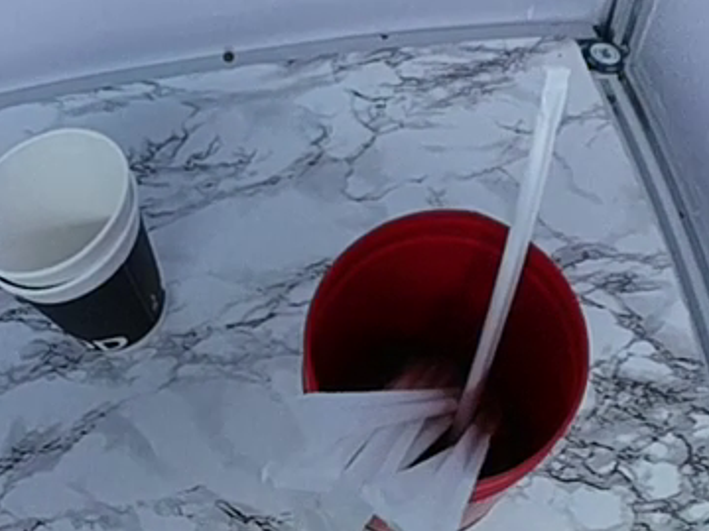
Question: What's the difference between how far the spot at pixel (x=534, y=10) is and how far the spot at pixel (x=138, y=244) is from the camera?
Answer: 20.7 cm

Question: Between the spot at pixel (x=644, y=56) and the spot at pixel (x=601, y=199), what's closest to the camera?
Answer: The spot at pixel (x=601, y=199)

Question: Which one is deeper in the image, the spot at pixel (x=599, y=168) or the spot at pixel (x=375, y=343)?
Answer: The spot at pixel (x=599, y=168)

